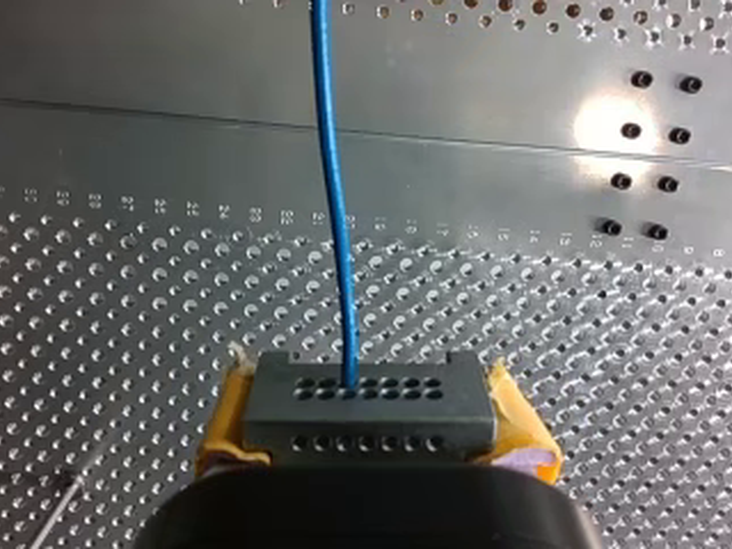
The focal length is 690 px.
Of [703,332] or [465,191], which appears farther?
[703,332]

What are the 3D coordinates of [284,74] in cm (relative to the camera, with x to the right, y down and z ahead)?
(-4.8, -11.9, 41.4)

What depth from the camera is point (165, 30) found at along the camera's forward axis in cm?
40.6

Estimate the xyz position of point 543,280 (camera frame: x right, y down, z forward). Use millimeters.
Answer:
(116, 4, 454)

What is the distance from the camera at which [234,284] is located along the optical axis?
45.0cm

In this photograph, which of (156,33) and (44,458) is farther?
(44,458)

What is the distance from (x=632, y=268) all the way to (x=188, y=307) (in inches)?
11.53

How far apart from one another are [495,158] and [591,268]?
0.321ft

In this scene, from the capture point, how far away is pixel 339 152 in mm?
427

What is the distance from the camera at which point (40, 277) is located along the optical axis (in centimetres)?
44.6

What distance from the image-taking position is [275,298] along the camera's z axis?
0.453 metres

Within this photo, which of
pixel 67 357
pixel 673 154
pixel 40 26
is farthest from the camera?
pixel 67 357

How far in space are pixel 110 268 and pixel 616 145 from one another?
1.078 ft

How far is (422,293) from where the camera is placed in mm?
455

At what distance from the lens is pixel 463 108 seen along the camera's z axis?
422mm

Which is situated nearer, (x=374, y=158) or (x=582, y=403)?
(x=374, y=158)

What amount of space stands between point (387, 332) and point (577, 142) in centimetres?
17.0

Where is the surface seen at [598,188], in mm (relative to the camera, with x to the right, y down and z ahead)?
(146, -54, 437)

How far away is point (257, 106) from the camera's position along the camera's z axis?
0.419m

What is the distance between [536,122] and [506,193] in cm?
4.6

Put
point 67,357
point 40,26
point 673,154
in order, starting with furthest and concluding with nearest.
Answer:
point 67,357
point 673,154
point 40,26

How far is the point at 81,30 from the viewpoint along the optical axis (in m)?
0.405

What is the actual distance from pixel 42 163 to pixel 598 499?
17.44 inches
